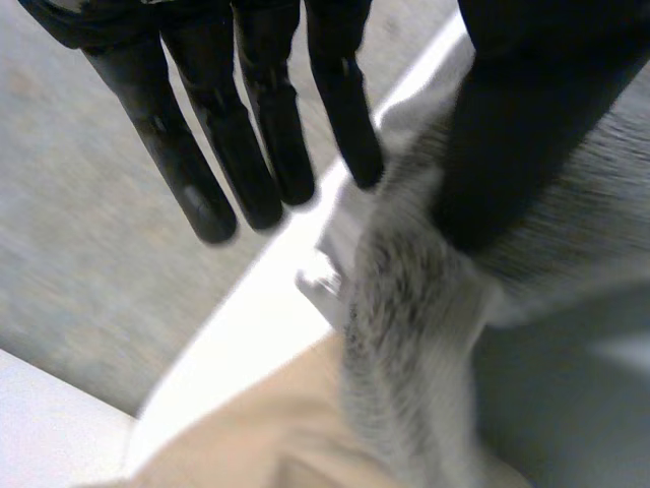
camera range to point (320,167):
26.9 in
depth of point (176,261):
24.9 in
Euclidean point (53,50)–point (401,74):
21.0 in
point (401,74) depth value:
27.6 in
